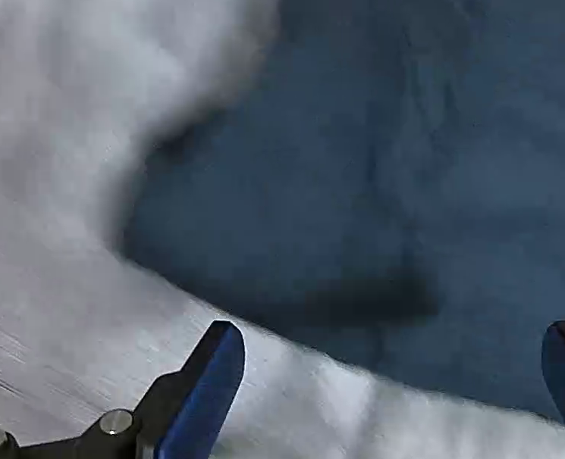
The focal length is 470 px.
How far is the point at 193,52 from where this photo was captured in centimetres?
16.1

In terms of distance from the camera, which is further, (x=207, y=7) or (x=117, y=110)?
(x=207, y=7)

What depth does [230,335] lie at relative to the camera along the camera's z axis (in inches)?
3.86

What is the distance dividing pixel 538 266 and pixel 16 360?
16.6cm

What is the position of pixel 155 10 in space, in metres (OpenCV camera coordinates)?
(-0.052, -0.081, 0.160)

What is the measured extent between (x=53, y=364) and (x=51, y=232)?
1.47 inches

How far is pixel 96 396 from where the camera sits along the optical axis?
0.121 meters

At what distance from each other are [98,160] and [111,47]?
0.142 feet

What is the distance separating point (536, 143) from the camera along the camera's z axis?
0.506 feet

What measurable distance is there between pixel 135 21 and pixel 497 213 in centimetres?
14.6

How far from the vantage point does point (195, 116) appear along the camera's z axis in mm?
153

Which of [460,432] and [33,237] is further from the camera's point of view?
[460,432]

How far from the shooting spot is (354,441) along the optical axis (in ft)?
0.490

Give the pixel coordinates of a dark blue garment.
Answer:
[428, 155]

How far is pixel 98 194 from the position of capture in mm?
134

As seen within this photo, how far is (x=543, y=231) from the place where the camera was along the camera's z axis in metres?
0.143

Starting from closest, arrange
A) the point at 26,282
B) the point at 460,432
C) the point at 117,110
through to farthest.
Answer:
1. the point at 26,282
2. the point at 117,110
3. the point at 460,432

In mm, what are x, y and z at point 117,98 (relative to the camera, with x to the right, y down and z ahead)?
(-57, -42, 145)
